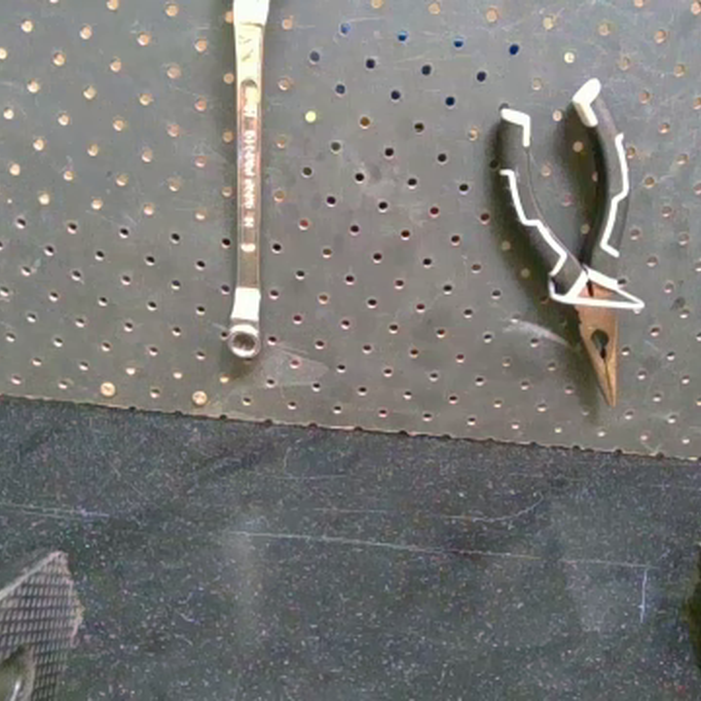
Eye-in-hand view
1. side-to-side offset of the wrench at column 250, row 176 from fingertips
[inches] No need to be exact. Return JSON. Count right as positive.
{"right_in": -3}
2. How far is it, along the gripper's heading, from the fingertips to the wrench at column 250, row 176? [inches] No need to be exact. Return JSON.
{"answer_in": 9}
